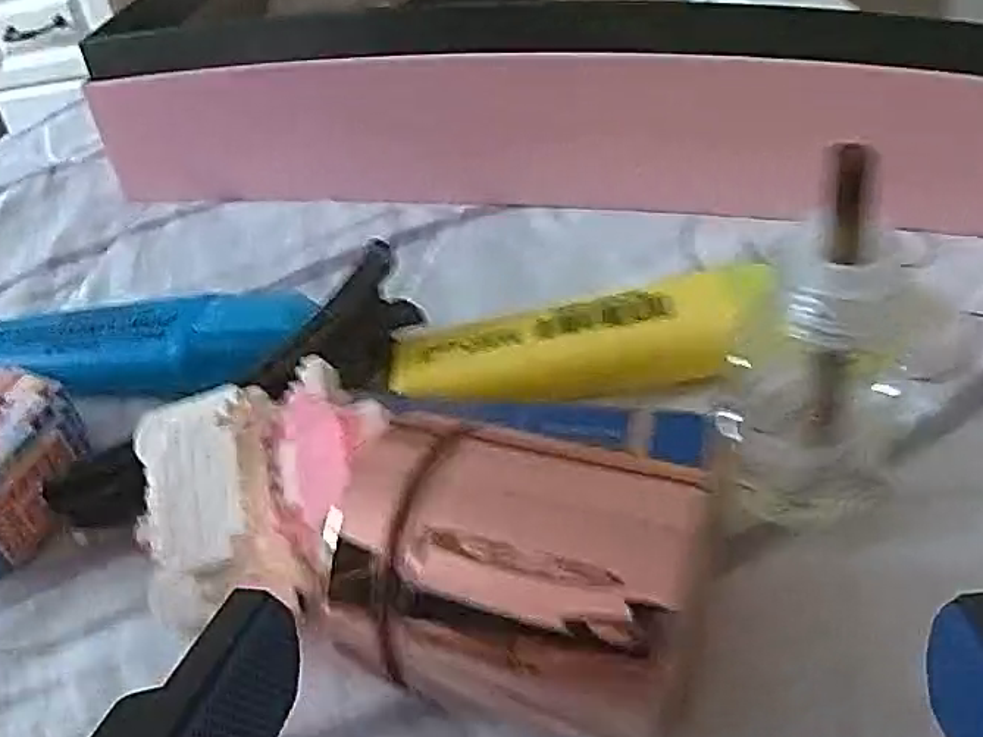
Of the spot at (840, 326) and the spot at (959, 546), the spot at (959, 546) is lower.
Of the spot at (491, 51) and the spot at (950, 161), the spot at (491, 51) is higher.
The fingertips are 2 cm off the tabletop.
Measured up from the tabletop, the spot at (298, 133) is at 2 cm.
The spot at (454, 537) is 4 cm above the tabletop.
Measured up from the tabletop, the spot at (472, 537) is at 4 cm.
